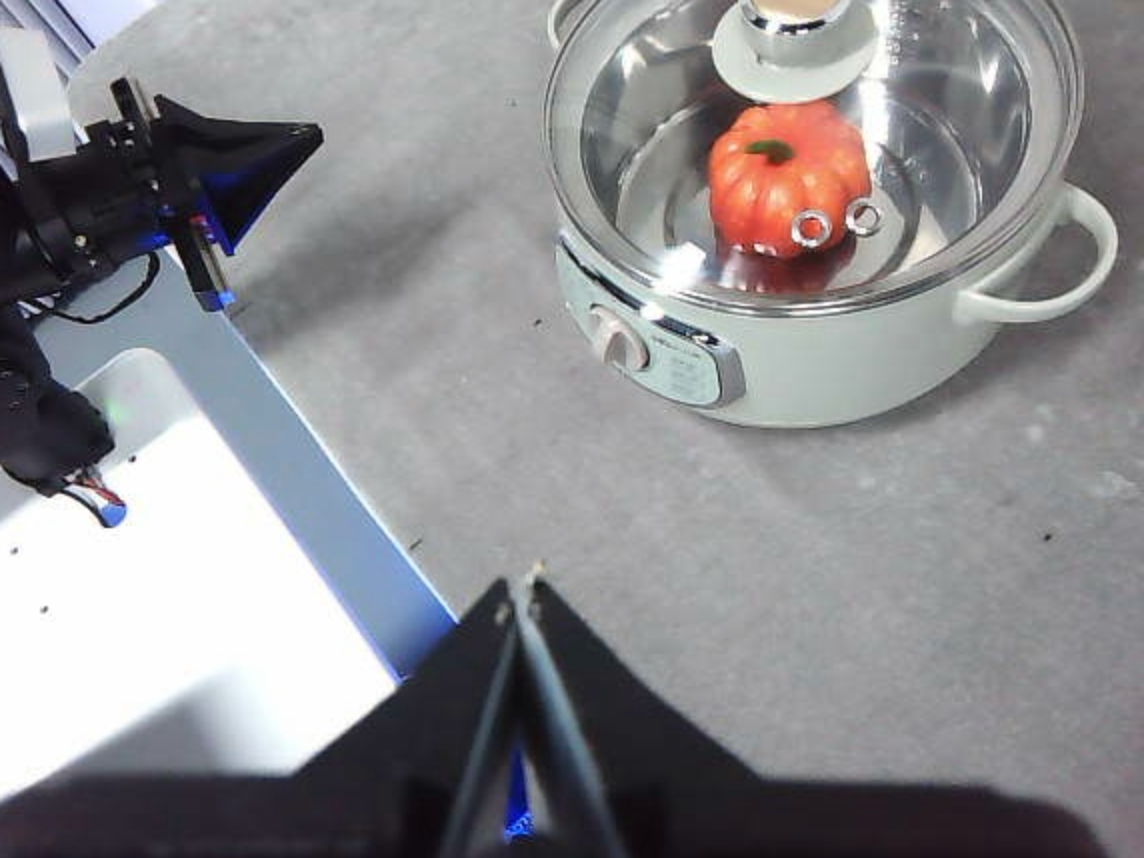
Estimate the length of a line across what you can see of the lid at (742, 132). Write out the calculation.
Physical size ≈ 23.4 cm
Edges: (547, 132), (1077, 132)
Apparent size = 1077 − 547 = 530 px
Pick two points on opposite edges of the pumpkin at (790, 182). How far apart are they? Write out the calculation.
Physical size ≈ 7.8 cm
Edges: (709, 189), (871, 176)
Apparent size = √((871 − 709)² + (189 − 176)²) = 163 px
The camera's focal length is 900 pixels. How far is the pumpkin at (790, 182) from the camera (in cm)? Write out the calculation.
Distance = focal length × physical size ÷ apparent size = 900 × 7.8 ÷ 163 = 43.1 cm
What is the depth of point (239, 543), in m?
0.545
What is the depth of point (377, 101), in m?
0.679
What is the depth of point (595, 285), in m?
0.428
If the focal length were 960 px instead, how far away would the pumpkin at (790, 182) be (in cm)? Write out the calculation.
Distance = focal length × physical size ÷ apparent size = 960 × 7.8 ÷ 163 = 45.9 cm
